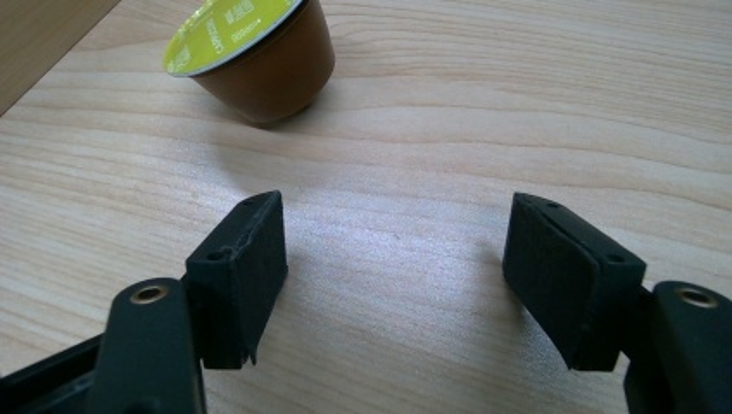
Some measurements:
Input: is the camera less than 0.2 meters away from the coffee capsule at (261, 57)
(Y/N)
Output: Y
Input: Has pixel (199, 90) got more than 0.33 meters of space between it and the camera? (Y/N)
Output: N
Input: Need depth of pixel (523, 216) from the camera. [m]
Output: 0.082 meters
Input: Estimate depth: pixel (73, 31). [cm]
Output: 14.9 centimeters
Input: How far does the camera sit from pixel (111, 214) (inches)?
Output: 4.5 inches
